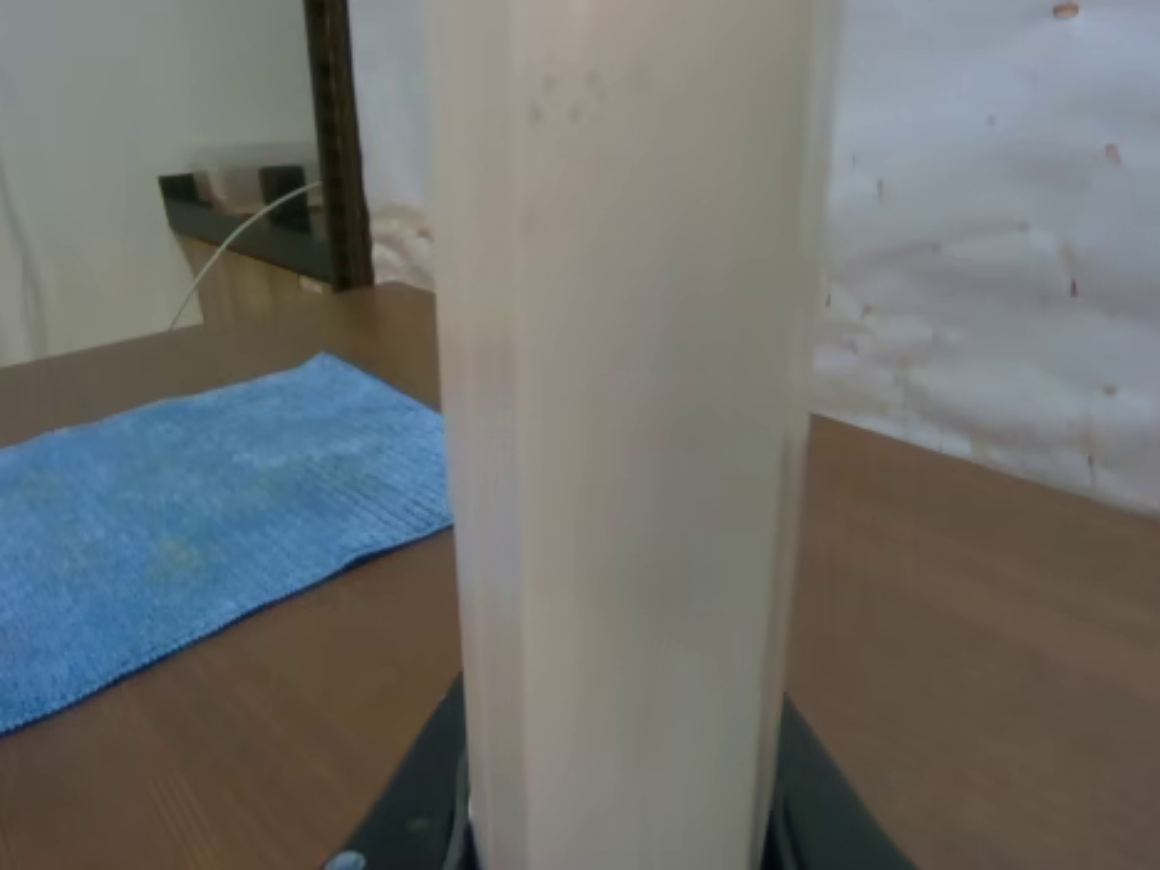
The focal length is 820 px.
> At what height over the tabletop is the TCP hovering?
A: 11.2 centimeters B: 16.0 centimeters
B
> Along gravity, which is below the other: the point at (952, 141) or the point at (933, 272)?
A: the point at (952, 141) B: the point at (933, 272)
B
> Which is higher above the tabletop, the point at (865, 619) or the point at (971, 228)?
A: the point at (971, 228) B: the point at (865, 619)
A
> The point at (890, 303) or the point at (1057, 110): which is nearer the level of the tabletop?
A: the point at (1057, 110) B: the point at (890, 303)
B
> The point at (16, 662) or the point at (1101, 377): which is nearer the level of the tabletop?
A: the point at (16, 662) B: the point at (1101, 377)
A
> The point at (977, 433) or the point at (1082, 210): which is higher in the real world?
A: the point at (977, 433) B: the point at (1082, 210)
B
